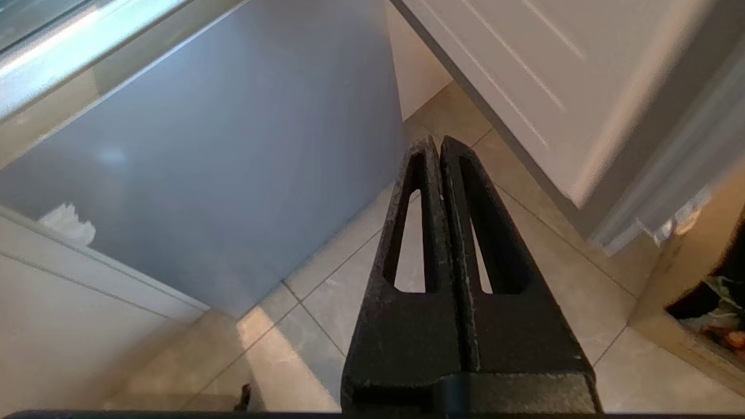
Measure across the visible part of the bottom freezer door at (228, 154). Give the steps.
Physical size ≈ 61.4 cm
Edge pixels: (104, 254), (387, 29)
Size in pixels = √((387 − 104)² + (254 − 29)²) = 362 px
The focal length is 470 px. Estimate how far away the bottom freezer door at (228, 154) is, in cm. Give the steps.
Depth = focal length × physical size ÷ size in pixels = 470 × 61.4 ÷ 362 = 79.7 cm
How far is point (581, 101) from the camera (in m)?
0.316
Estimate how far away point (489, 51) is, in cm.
38.7
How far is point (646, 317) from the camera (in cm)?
101.2
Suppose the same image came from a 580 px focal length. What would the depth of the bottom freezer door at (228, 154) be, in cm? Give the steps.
Depth = focal length × physical size ÷ size in pixels = 580 × 61.4 ÷ 362 = 98.4 cm
